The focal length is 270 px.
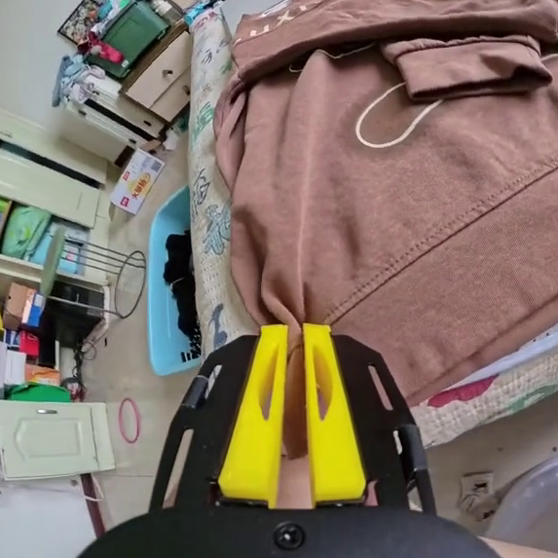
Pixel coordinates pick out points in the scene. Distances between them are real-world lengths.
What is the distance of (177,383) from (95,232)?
5.178ft

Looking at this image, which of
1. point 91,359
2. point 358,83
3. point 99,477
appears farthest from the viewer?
point 91,359

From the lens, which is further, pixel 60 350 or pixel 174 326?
pixel 60 350

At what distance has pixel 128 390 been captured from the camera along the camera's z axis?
120.8 cm

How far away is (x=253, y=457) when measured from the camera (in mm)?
62

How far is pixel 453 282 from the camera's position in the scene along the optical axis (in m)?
0.126

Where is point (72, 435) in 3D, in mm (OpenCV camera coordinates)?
(-1136, 780, 1063)

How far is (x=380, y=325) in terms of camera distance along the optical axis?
0.459ft

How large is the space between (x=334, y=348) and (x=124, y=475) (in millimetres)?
1632

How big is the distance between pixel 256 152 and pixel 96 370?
1.862 metres

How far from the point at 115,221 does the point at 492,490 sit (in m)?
2.503

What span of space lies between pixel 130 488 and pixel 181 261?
48.03 inches

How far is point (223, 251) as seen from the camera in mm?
264

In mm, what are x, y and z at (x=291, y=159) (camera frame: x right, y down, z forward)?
(9, -95, 207)

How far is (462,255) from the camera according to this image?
4.94 inches

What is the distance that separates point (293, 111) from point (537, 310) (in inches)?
9.57

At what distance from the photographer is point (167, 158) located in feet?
5.416

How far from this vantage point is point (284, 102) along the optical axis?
258 millimetres

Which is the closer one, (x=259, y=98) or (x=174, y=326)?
(x=259, y=98)

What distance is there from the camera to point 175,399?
38.24 inches

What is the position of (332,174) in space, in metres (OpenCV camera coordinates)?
(0.038, -0.077, 0.194)

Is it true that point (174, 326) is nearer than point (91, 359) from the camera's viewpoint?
Yes

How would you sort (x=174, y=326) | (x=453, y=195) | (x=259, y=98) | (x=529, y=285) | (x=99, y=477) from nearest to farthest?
(x=529, y=285) < (x=453, y=195) < (x=259, y=98) < (x=174, y=326) < (x=99, y=477)
